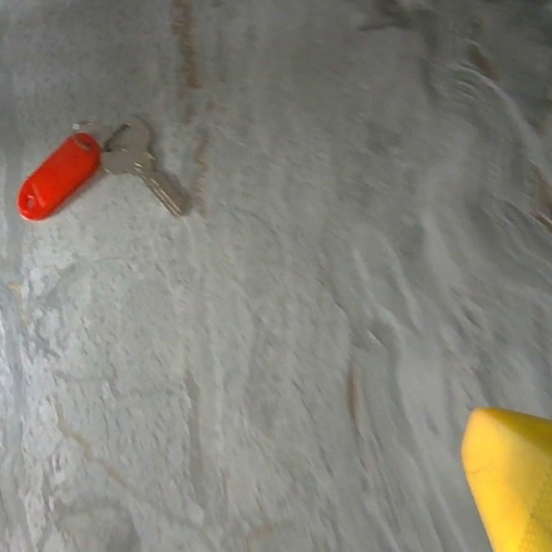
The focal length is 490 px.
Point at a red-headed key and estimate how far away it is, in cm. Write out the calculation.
Pixel: (73, 162)
Opposite edges: (21, 215), (96, 140)
Size in the image = √((96 − 21)² + (215 − 140)²) = 106 px
True size ≈ 4.9 cm
Depth = focal length × true size ÷ size in the image = 490 × 4.9 ÷ 106 = 22.7 cm
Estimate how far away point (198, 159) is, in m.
0.193
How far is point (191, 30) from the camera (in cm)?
20.6
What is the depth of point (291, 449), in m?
0.160
